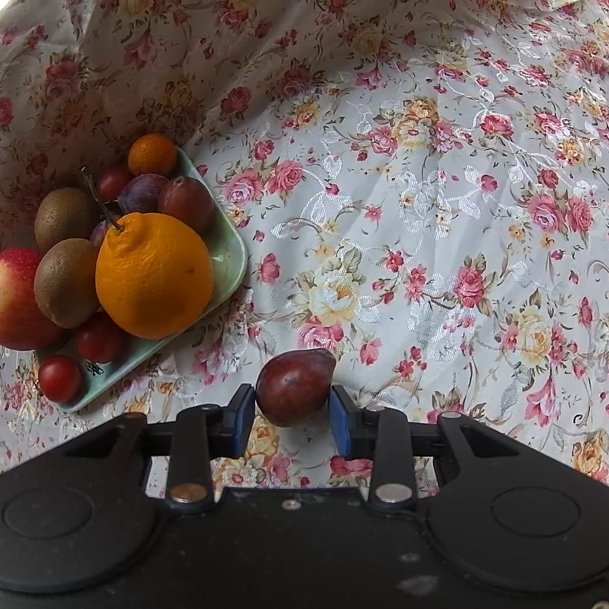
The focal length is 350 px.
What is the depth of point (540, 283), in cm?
17.3
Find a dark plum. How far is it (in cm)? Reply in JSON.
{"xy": [294, 384], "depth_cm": 13.1}
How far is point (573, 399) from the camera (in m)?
0.15
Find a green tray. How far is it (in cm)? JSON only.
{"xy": [232, 252], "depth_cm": 20.9}
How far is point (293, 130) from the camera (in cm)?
23.2
